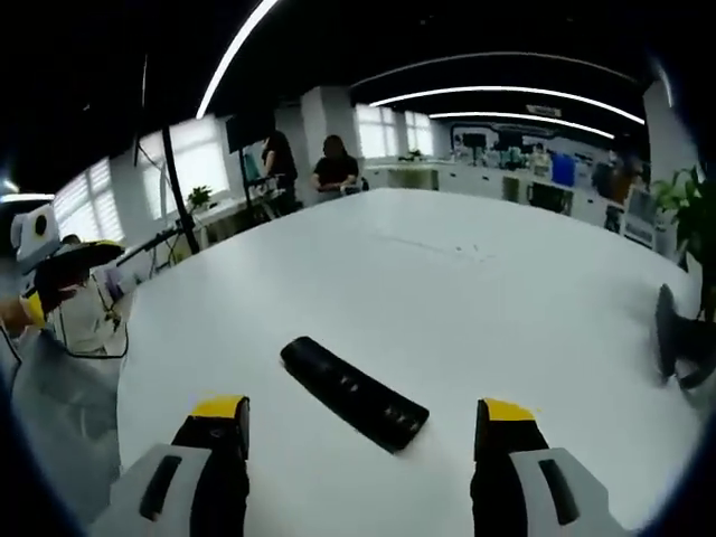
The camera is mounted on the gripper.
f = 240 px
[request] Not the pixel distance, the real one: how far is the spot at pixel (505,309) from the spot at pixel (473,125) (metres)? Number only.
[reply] 5.504
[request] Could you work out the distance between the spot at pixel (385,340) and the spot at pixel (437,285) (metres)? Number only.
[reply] 0.125
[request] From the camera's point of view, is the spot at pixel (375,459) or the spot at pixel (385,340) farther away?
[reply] spot at pixel (385,340)
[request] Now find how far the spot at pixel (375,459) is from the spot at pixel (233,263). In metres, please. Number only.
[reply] 0.503
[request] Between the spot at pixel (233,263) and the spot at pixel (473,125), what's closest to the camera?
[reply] spot at pixel (233,263)
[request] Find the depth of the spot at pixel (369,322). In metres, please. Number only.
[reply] 0.268
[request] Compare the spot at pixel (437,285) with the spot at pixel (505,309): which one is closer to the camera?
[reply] spot at pixel (505,309)
